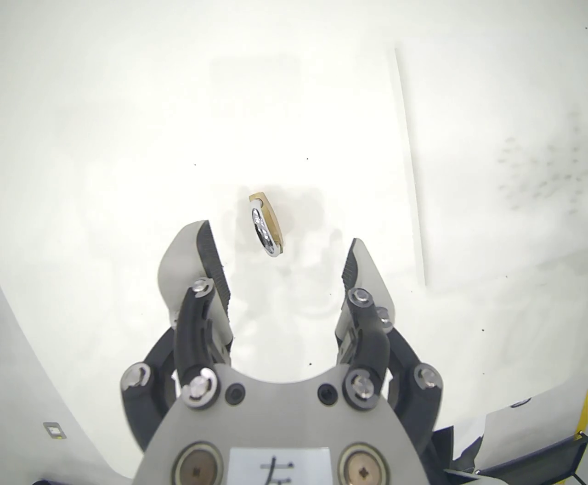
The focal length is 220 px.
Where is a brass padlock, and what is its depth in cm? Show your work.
Pixel: (266, 226)
Edge pixels: (255, 228), (277, 221)
Span in pixels = √((277 - 255)² + (228 - 221)²) = 23 px
Physical span ≈ 1.7 cm
Depth = focal length × physical span / span in pixels = 220 × 1.7 / 23 = 16.3 cm
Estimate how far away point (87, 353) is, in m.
0.214
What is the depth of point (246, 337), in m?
0.210
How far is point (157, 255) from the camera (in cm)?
18.9
